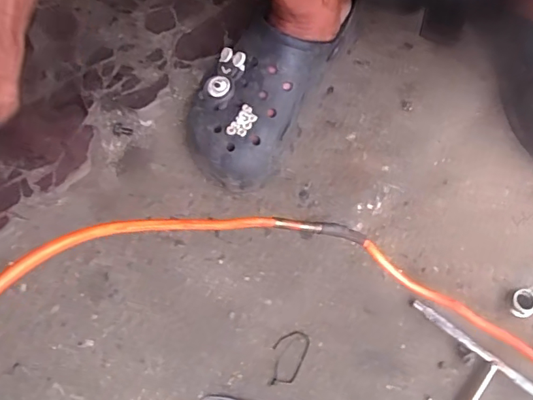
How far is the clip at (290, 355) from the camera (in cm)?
43.9
